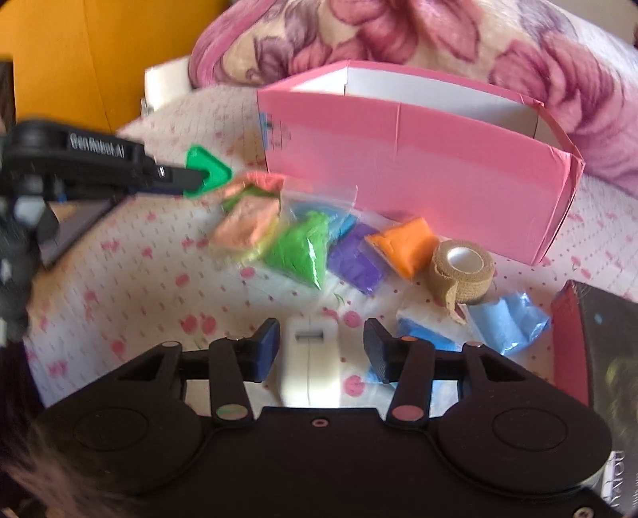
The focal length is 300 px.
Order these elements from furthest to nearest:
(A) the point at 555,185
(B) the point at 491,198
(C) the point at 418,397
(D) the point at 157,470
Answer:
(B) the point at 491,198 → (A) the point at 555,185 → (C) the point at 418,397 → (D) the point at 157,470

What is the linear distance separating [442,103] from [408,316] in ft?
0.999

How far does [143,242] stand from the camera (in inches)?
9.74

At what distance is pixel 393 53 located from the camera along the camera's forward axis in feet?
1.433

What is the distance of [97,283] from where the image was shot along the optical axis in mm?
207

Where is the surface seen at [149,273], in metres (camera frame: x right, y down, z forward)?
(-0.141, 0.013, 0.217)

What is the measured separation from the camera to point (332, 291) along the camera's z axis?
0.673 feet

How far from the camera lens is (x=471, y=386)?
0.209ft

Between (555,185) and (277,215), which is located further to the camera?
(277,215)

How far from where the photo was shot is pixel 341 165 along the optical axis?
249 millimetres

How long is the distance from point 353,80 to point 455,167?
260mm

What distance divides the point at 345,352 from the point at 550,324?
0.157 metres

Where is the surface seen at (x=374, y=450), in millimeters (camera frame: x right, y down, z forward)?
(10, 37, 48)

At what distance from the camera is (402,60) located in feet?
1.424

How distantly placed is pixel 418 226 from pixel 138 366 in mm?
205

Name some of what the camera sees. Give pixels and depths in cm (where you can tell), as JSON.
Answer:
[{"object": "tan tape roll", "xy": [463, 271], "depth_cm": 18.5}, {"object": "white charger", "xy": [309, 363]}, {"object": "dark book", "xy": [602, 359]}]

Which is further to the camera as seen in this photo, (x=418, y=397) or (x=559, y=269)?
(x=559, y=269)

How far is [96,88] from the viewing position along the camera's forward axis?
2.411 feet
